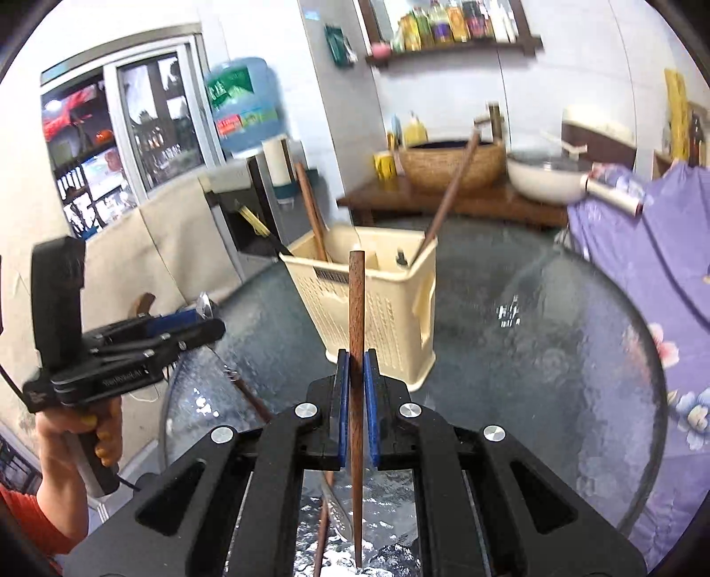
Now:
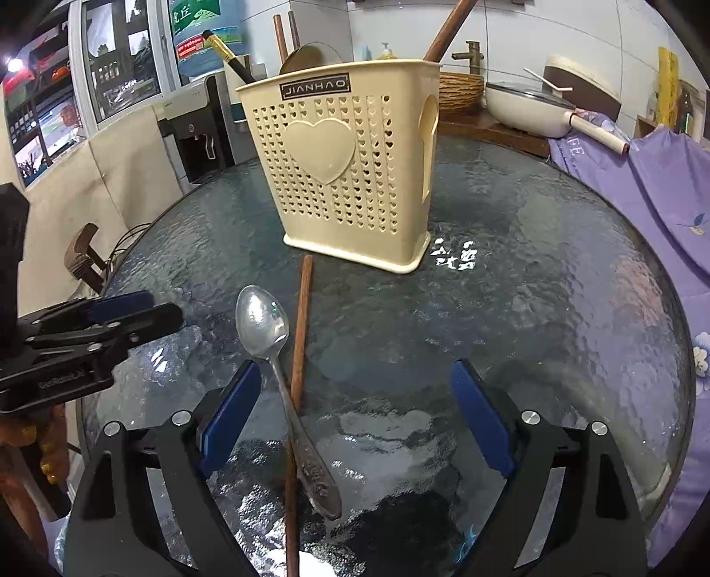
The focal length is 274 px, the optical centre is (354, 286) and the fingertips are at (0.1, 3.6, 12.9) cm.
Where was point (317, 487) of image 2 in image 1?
[339, 524]
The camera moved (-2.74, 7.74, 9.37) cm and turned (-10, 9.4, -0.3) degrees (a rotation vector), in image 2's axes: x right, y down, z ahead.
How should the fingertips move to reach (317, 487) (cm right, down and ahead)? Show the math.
Same point in image 1: (339, 524)
Lens distortion: too large to triangulate
Estimated depth ~ 11.5 cm
Right of the camera ~ -1.9 cm
Down from the camera ~ 10.6 cm
From the fingertips = (right, down, depth) - fingertips = (-1.9, 10.6, 11.5) - (0.1, 3.6, 12.9) = (-2.0, 7.0, -1.4) cm
Is that point where the fingertips would close? no
